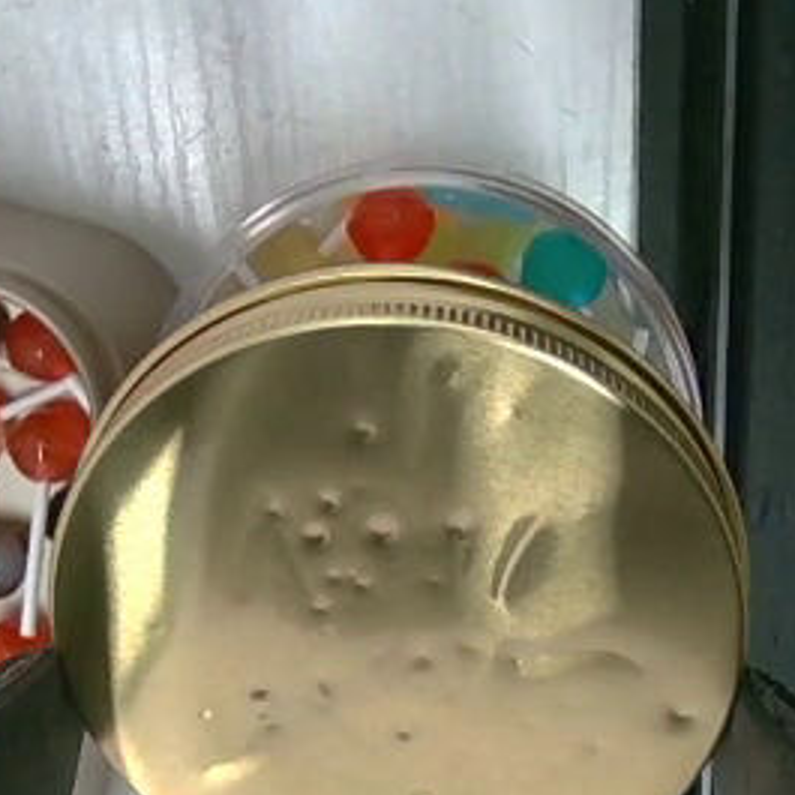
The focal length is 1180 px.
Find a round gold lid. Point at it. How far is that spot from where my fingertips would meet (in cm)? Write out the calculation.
Where the fingertips would meet: pixel (392, 689), depth ≈ 14.9 cm
Round gold lid: pixel (400, 562), depth ≈ 13.2 cm
Ahead = object depth − fingertip depth = 13.2 − 14.9 = -1.7 cm
Right of the fingertips ≈ 0.1 cm
Down from the fingertips ≈ -1.6 cm
Straight-line distance = √(ahead² + right² + down²) = √((-1.7)² + 0.1² + (-1.6)²) = 2.3 cm
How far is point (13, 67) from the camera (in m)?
0.207
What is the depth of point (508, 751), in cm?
14.1
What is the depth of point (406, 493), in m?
0.128
